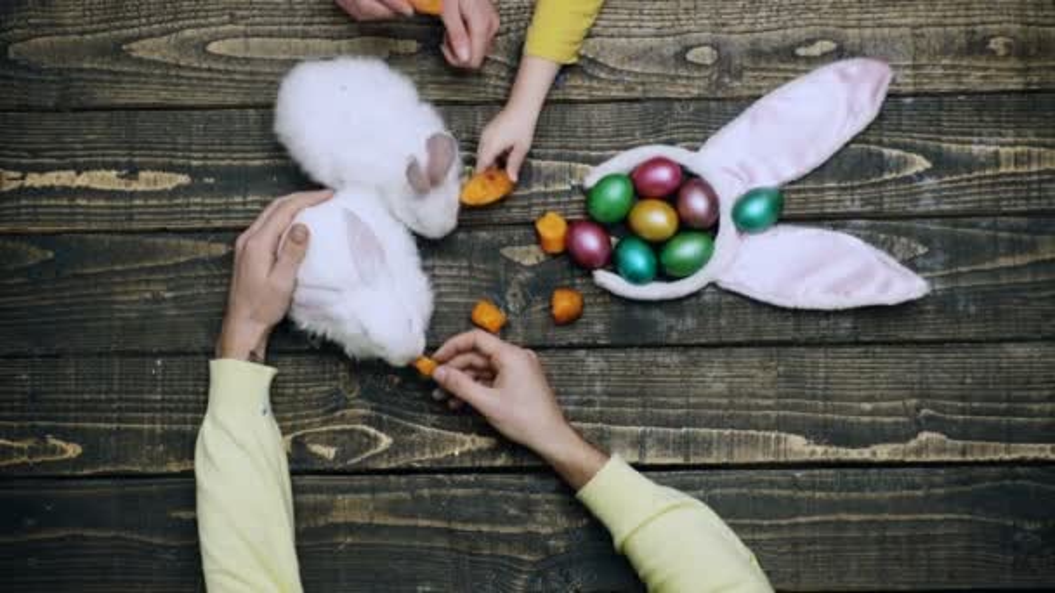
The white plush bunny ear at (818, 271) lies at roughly 136cm from the camera.
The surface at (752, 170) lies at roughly 137cm from the camera.
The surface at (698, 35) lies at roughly 139cm from the camera.
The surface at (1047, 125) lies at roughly 138cm from the camera.
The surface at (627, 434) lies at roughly 138cm from the camera.
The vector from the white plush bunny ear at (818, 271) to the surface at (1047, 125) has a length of 24cm.
